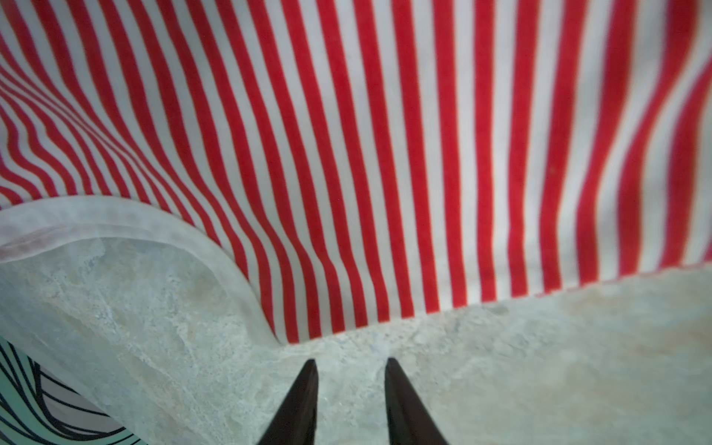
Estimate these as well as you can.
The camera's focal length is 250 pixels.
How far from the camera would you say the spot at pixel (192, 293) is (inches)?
Around 5.2in.

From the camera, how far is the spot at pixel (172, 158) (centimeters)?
Roughly 9.8cm.

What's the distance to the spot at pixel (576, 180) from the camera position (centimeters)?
Around 7.4cm.

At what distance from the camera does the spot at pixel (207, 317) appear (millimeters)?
Somewhere near 137mm.

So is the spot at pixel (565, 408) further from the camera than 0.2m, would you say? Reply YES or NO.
NO

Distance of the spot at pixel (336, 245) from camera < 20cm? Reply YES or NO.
YES

